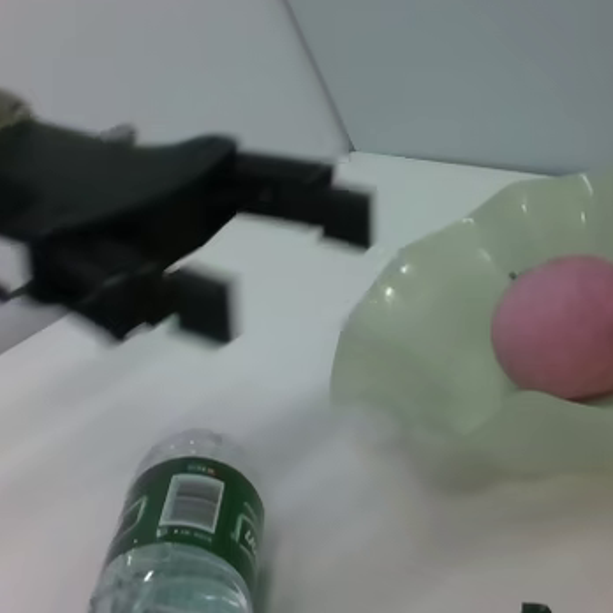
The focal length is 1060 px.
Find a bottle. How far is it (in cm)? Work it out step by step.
Pixel: (182, 555)
Endpoints: (122, 518), (260, 534)
Size in pixels = √((260 - 122)² + (534 - 518)²) = 139 px
True size ≈ 5.4 cm
Distance from the camera = focal length · true size / size in pixels = 1060 · 5.4 / 139 = 41.2 cm
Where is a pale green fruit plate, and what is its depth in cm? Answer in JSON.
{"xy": [413, 361], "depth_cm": 50.5}
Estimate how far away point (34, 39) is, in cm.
84.0
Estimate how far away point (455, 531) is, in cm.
42.8
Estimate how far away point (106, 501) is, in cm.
55.9
